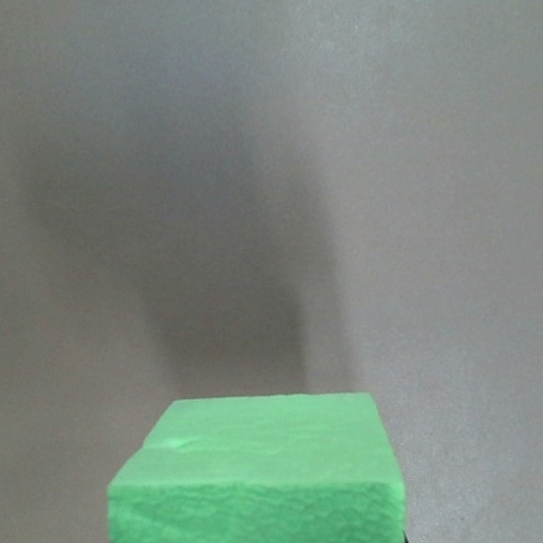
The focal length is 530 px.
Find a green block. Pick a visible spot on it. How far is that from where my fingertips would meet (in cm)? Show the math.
Where the fingertips would meet: at (274, 523), depth: about 16.4 cm
Green block: at (256, 509), depth: about 10.8 cm
Forward = object depth - fingertip depth = 10.8 - 16.4 = -5.6 cm
Right of the fingertips: about 0.0 cm
Down from the fingertips: about -2.3 cm
Straight-line distance = sqrt(forward^2 + right^2 + down^2) = sqrt((-5.6)^2 + 0.0^2 + (-2.3)^2) = 6.1 cm
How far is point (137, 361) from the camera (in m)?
0.264
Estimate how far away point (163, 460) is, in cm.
11.8
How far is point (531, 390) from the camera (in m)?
0.261
